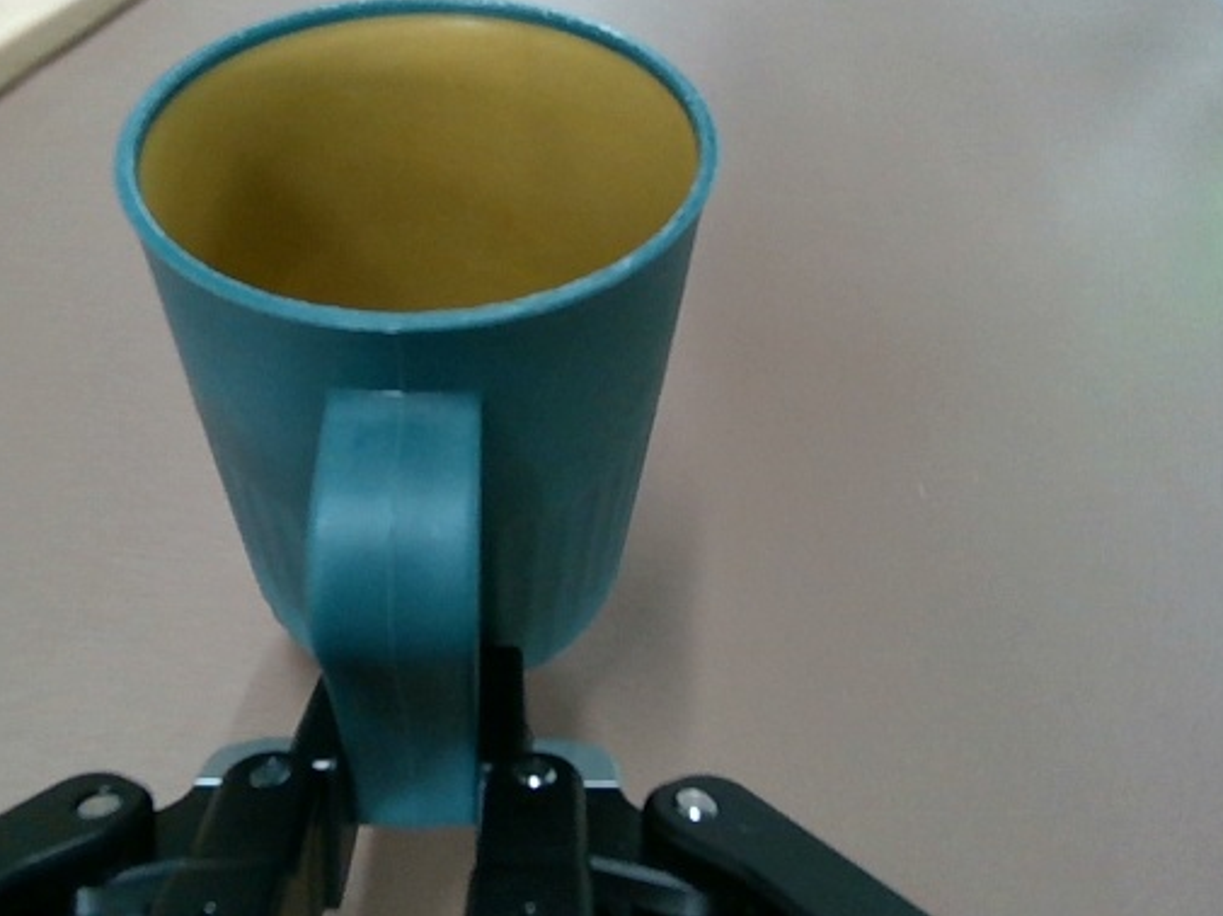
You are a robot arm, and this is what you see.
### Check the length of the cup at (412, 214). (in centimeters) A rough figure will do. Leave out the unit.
11

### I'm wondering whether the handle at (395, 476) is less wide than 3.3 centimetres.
Yep.

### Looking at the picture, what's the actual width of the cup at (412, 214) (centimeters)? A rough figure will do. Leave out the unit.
7

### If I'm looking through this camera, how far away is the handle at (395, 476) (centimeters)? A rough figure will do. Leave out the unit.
10

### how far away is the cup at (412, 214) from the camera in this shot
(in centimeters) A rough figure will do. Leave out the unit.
17

